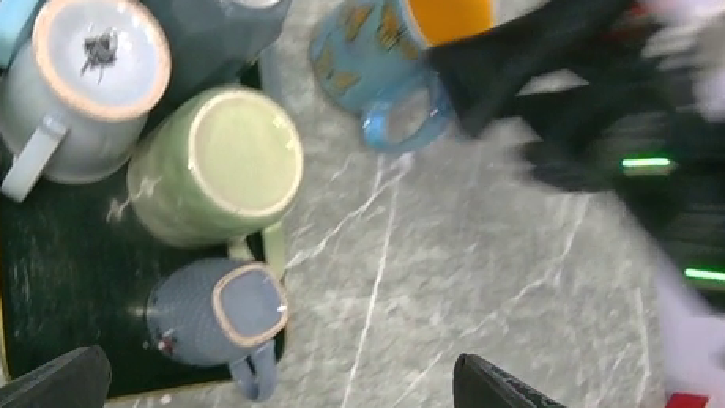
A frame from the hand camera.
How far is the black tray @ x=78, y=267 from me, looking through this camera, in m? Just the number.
0.381

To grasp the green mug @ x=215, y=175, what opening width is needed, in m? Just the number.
0.104

